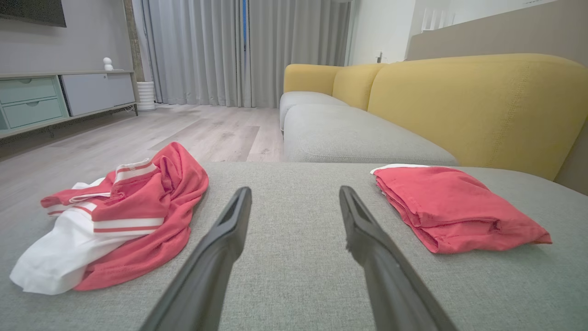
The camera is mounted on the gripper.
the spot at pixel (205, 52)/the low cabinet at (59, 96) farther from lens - The spot at pixel (205, 52).
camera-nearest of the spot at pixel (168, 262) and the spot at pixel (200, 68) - The spot at pixel (168, 262).
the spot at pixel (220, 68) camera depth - 3.4 metres.
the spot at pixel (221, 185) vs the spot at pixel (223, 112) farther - The spot at pixel (223, 112).
